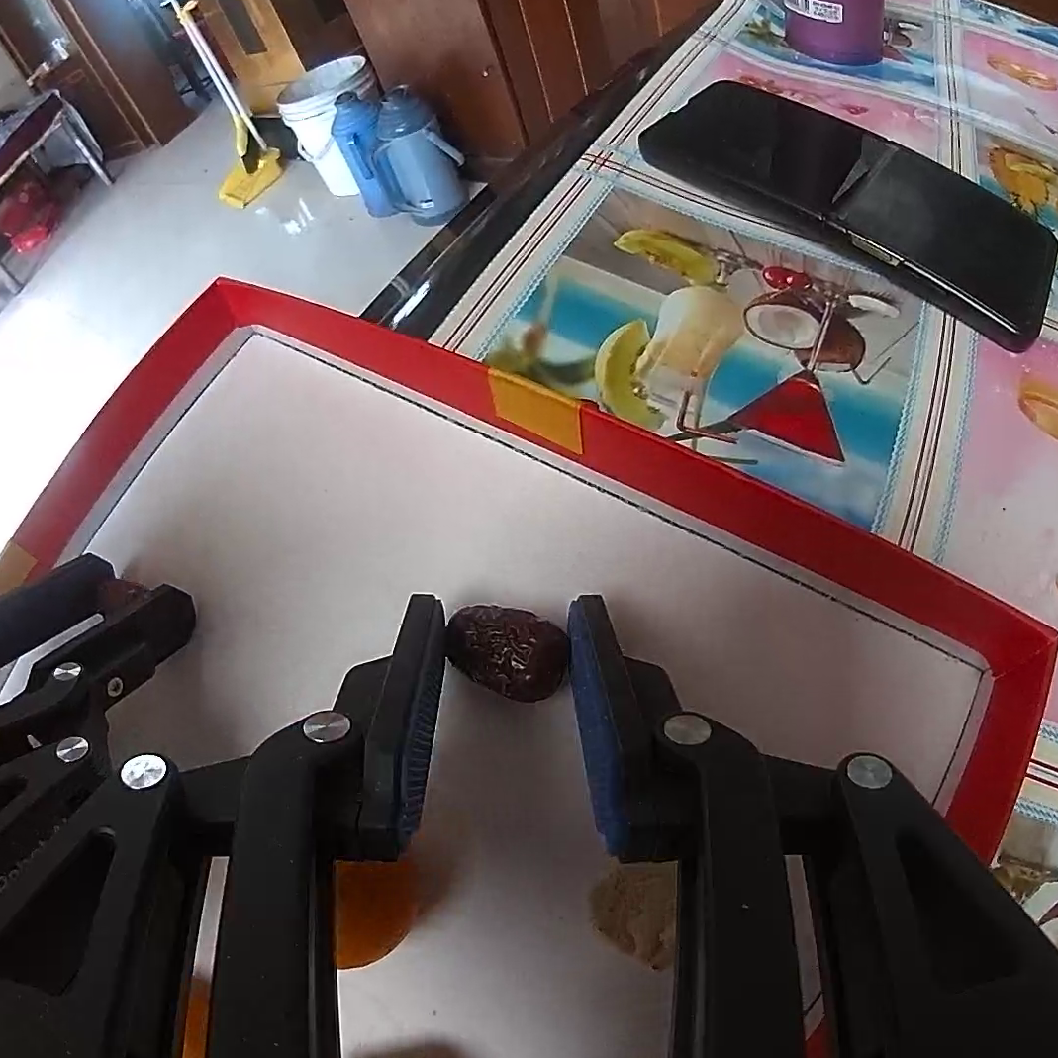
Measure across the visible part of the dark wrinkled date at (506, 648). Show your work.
Real size ≈ 1.8 cm
Edge pixels: (488, 687), (526, 610)
Size in the image = √((526 − 488)² + (687 − 610)²) = 86 px
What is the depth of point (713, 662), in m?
0.117
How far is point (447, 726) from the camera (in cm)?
12.4
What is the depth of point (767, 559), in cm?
12.3
